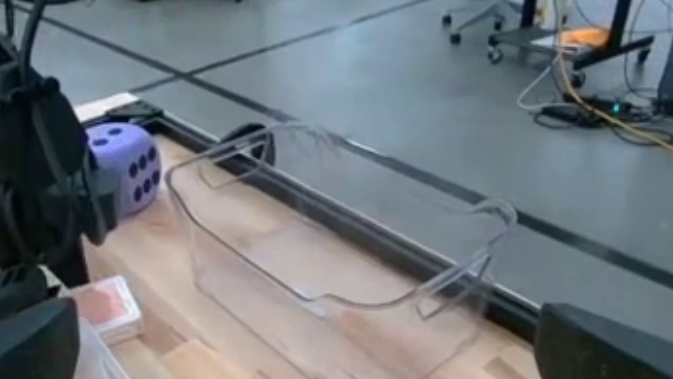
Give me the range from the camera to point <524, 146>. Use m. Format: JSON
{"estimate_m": 2.79}
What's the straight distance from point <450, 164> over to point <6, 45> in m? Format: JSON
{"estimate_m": 2.34}
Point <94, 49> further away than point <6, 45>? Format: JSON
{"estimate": true}
